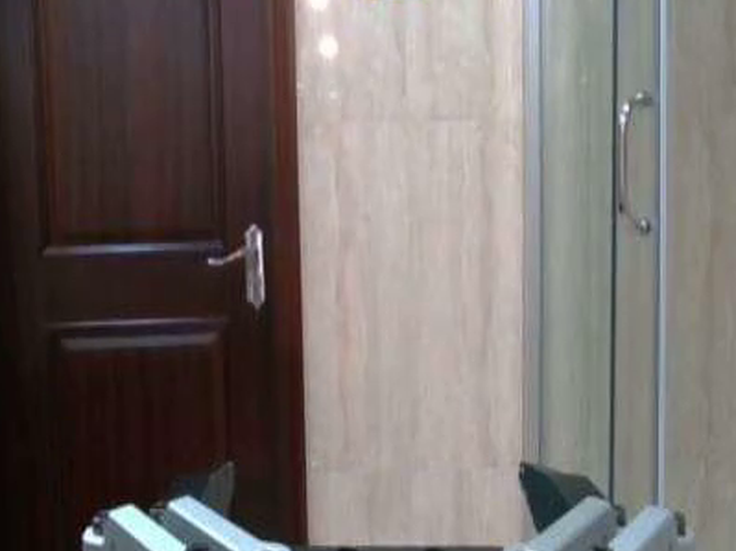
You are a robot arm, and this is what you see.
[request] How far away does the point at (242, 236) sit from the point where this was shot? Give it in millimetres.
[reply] Approx. 1407 millimetres.
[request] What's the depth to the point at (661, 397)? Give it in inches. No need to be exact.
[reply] Approx. 35 inches.
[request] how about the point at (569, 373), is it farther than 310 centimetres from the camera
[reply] No.
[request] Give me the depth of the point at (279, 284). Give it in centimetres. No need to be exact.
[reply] Approx. 130 centimetres.
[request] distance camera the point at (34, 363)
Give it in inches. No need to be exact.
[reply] Approx. 55 inches.
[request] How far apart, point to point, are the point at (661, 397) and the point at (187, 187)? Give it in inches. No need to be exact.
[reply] Approx. 41 inches.
